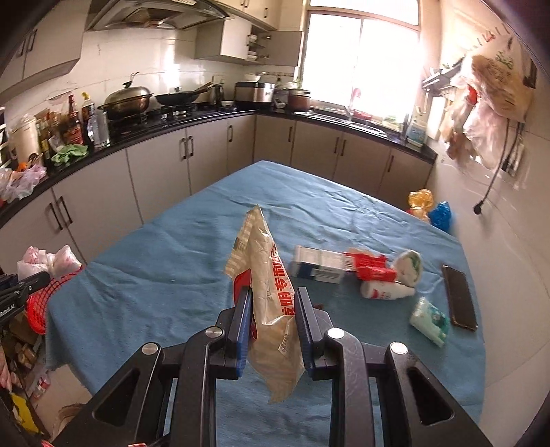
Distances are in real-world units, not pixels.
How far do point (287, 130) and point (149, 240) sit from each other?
1496 millimetres

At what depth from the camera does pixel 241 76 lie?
1.823 m

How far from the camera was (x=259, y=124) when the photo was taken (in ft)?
5.184

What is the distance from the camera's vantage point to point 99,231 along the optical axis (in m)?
0.738

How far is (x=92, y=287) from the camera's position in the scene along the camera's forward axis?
23.3cm

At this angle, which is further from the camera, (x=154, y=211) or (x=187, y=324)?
(x=154, y=211)

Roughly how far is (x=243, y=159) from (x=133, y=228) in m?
1.068

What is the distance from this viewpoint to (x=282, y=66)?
1622 millimetres

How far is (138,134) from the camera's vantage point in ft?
2.479

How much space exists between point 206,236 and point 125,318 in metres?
0.196

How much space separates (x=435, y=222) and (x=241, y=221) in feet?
2.851

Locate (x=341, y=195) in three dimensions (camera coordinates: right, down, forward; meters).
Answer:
(0.192, -0.112, 0.541)

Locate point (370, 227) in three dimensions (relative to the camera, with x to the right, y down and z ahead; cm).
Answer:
(22.6, -2.3, 44.2)

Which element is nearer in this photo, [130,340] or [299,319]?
[299,319]

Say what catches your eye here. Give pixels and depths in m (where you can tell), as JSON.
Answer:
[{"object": "wrinkled blue tablecloth", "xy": [165, 275], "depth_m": 0.281}, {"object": "dark phone", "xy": [459, 297]}]

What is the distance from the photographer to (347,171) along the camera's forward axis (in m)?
1.463

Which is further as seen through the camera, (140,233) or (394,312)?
(140,233)

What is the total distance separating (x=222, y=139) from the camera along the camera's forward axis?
4.353 feet
